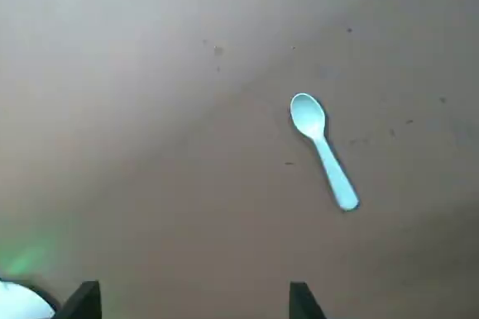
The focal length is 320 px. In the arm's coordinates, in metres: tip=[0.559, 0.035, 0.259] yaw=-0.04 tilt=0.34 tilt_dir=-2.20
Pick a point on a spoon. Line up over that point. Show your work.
Spoon: pixel (307, 111)
Spot straight below the gripper: (249, 138)
Offset right in the picture ~ 0.064 m
Offset up in the picture ~ 0.035 m
Picture right, in the arm's axes = (cos(yaw), sin(yaw)) = (cos(-0.04), sin(-0.04)) = (0.999, -0.040)
Picture up, in the arm's axes = (-sin(yaw), cos(yaw)) = (0.040, 0.999)
Move = offset right * picture right + offset up * picture up = 0.064 * (0.999, -0.040) + 0.035 * (0.040, 0.999) = (0.065, 0.032) m
Target = tip + move = (0.559, 0.035) + (0.065, 0.032) = (0.624, 0.067) m
Distance to move = sqrt(0.065**2 + 0.032**2) = 0.072 m
Already lined up (within 0.02 m)? 0.072 >= 0.02, so no
